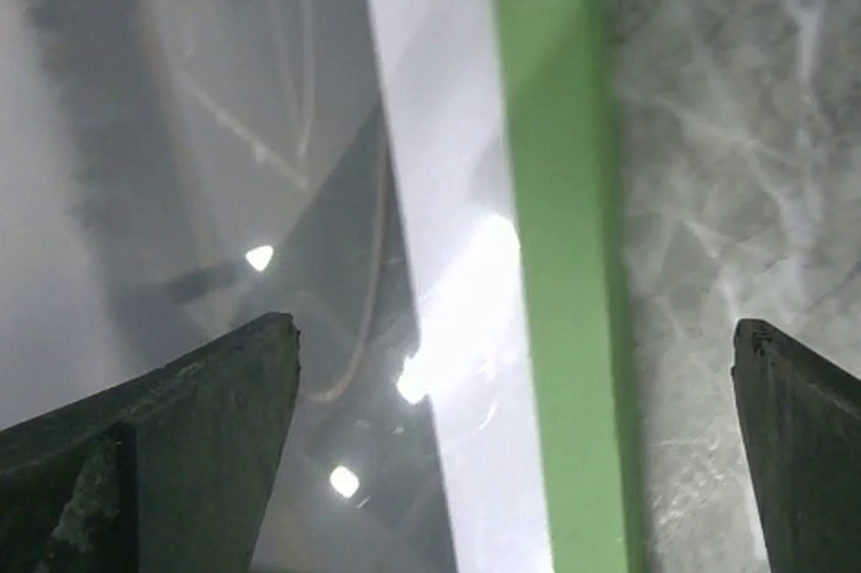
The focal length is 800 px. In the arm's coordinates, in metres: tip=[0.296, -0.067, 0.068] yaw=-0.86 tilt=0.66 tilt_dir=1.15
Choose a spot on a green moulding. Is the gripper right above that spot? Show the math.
Green moulding: pixel (554, 163)
Spot straight below the gripper: (578, 262)
Offset right in the image ≈ -0.006 m
Offset up in the image ≈ 0.024 m
Image right, in the arm's axes = (cos(yaw), sin(yaw)) = (cos(-0.86), sin(-0.86)) = (0.652, -0.758)
Image up, in the arm's axes = (-sin(yaw), cos(yaw)) = (0.758, 0.652)
Move = offset right * image right + offset up * image up = -0.006 * (0.652, -0.758) + 0.024 * (0.758, 0.652) = (0.014, 0.020) m
Target = tip + move = (0.296, -0.067) + (0.014, 0.020) = (0.310, -0.047) m
Distance to move = sqrt(0.014^2 + 0.020^2) = 0.024 m
Lined up (within 0.02 m)? 0.024 >= 0.02, so no
